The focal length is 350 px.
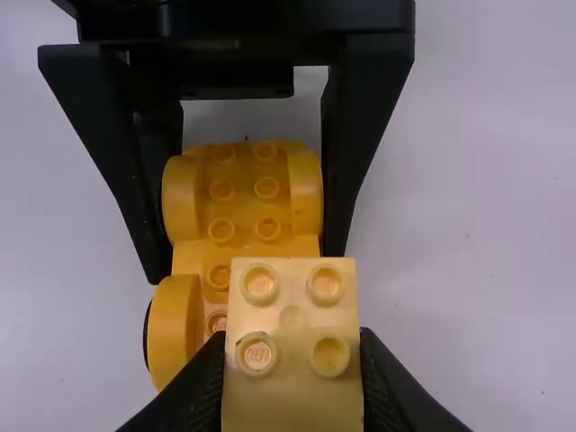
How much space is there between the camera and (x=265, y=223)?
0.116m

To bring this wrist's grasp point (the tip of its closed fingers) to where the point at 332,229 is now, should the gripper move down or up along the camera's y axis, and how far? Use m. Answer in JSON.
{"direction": "up", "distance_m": 0.032}

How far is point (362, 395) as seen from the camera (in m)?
0.080

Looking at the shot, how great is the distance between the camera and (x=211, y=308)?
0.106m

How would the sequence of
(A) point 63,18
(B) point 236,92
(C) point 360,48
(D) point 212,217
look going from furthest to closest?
1. (A) point 63,18
2. (B) point 236,92
3. (D) point 212,217
4. (C) point 360,48

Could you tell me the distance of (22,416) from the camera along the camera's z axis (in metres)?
0.117

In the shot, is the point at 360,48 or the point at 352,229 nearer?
the point at 360,48

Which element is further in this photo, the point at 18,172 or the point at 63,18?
the point at 63,18

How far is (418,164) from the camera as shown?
160 millimetres

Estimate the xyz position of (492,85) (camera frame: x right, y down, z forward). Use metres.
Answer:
(0.106, -0.070, 0.182)

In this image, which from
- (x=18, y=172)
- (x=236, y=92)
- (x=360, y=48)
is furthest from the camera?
(x=18, y=172)

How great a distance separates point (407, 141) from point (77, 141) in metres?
0.156

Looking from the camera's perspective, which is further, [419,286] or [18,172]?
[18,172]

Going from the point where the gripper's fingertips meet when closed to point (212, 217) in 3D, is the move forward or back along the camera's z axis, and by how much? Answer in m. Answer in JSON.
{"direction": "forward", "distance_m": 0.021}

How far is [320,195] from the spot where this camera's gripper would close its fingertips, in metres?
0.047

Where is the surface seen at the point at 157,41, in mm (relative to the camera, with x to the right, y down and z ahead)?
(-36, -49, 97)

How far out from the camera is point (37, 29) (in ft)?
0.661

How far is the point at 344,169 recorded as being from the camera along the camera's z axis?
0.107 metres

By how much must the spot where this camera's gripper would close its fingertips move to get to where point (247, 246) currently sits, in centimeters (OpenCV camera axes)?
(-1.4, -2.7, 1.8)

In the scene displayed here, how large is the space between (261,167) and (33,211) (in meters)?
0.107

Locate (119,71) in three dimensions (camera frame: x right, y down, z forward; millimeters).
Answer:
(-46, -40, 95)

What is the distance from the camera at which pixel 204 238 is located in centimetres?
11.5

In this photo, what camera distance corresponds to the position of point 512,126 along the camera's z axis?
17.0 cm

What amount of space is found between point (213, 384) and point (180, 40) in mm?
86

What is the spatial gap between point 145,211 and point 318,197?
5.5 cm

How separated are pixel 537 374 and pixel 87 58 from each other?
17.2 centimetres
